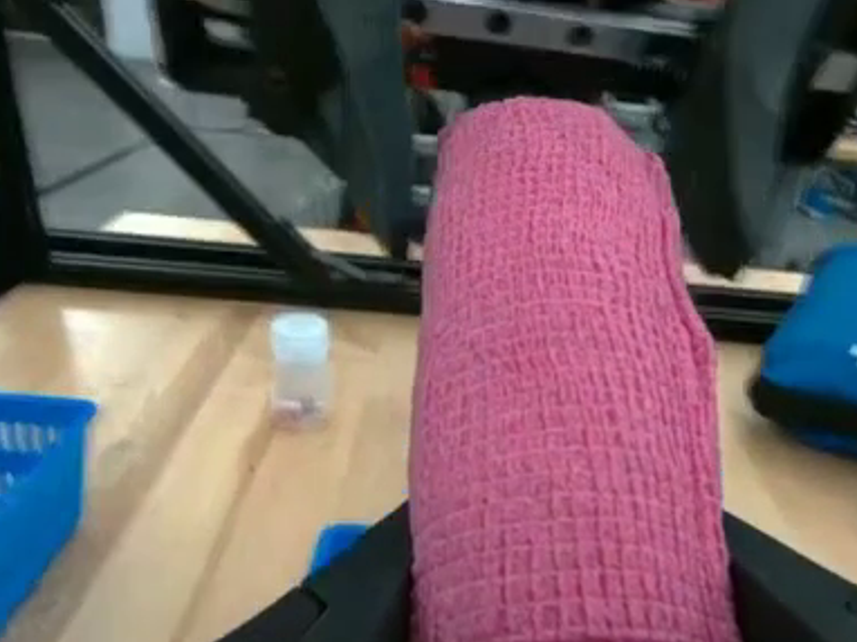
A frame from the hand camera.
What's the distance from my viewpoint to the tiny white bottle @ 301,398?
Somewhere near 40.5 centimetres.
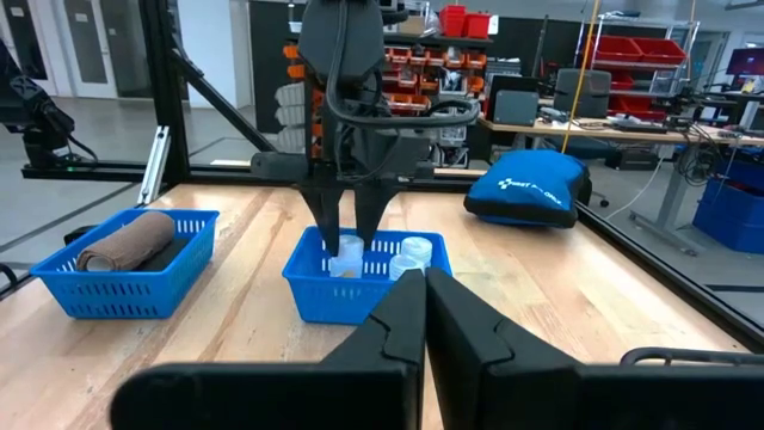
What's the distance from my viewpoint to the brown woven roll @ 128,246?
Somewhere near 35.2 centimetres.
